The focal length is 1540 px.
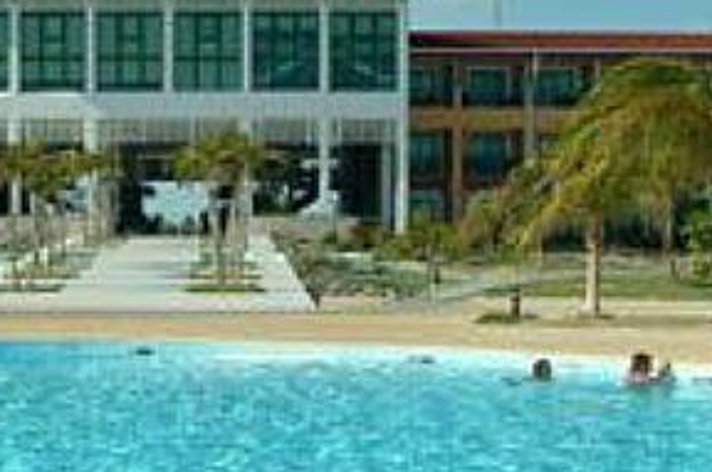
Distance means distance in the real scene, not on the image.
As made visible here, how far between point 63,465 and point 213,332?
11.0 metres

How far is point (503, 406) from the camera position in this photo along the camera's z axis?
19.9 meters

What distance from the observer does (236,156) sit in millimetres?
41159

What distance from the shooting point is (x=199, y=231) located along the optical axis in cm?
6862

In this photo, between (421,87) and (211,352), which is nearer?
(211,352)

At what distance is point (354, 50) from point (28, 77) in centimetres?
1391

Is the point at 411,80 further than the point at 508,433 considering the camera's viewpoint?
Yes

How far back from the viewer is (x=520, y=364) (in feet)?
75.8

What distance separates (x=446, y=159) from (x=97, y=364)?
162ft

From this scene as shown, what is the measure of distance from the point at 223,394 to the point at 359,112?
45.0 metres

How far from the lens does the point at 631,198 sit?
29.8 m

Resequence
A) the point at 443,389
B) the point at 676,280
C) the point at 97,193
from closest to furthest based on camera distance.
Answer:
the point at 443,389 → the point at 676,280 → the point at 97,193

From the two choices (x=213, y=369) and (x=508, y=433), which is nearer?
(x=508, y=433)

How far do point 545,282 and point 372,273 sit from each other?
6379 mm

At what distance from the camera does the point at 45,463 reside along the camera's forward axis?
15984mm

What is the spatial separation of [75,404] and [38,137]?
151ft

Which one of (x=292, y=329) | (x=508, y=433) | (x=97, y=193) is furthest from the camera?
(x=97, y=193)

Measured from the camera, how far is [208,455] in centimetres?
1643

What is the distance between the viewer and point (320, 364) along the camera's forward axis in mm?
24120

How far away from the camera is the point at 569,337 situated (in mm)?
26193

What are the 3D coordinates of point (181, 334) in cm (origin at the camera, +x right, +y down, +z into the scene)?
(-299, 170, 2633)

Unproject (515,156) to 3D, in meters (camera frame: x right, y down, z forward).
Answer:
(7.49, -3.72, 72.42)

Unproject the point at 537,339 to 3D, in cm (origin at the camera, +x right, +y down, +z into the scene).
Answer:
(302, 173, 2565)
